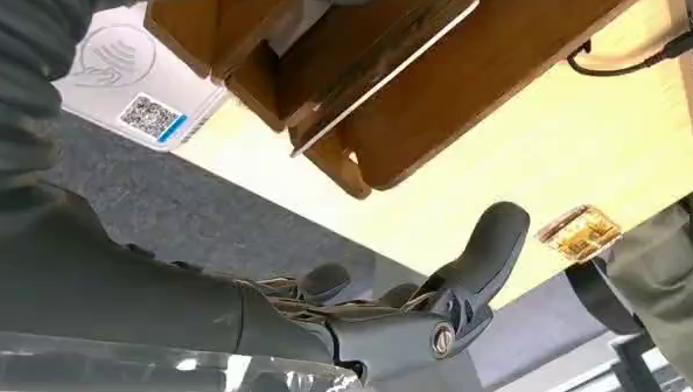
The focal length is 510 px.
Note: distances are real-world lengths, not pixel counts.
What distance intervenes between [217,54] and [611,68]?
285 millimetres

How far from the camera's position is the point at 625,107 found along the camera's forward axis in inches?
14.28

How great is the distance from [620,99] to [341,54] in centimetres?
29.1

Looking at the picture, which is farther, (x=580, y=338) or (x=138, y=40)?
(x=580, y=338)

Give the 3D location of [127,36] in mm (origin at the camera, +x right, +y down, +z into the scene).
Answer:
(-93, -68, 224)

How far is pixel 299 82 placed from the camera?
159mm

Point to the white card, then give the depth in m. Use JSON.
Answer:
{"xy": [128, 84], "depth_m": 0.241}

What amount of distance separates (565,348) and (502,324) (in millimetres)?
794

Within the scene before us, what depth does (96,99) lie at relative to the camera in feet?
0.80

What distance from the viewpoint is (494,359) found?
2.92 metres

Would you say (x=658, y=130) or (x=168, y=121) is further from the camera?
(x=658, y=130)

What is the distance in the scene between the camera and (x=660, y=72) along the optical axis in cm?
34.1

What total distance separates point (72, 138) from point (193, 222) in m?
0.40

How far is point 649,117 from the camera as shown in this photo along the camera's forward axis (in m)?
0.38

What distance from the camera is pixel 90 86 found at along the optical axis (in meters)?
0.24

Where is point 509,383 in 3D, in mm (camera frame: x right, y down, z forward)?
(1091, 1251, 3303)

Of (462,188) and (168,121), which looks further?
(462,188)

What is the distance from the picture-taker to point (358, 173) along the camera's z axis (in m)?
0.17
